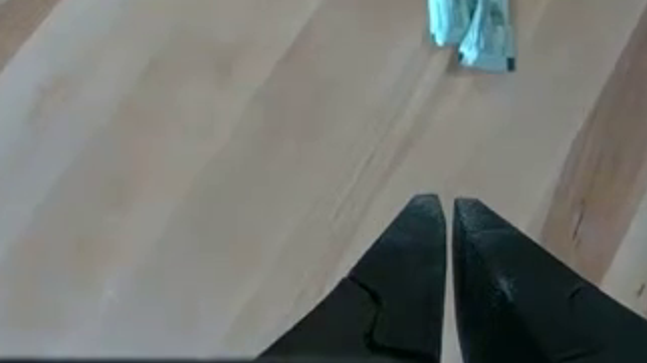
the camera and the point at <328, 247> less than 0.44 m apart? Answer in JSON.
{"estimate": true}
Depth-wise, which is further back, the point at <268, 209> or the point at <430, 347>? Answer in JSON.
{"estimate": "point at <268, 209>"}
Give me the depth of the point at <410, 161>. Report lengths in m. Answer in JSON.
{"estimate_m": 0.290}
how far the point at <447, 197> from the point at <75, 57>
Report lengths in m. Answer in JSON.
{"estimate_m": 0.169}
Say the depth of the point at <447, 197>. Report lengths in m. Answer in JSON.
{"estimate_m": 0.291}
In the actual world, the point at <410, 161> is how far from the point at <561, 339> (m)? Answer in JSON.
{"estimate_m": 0.229}
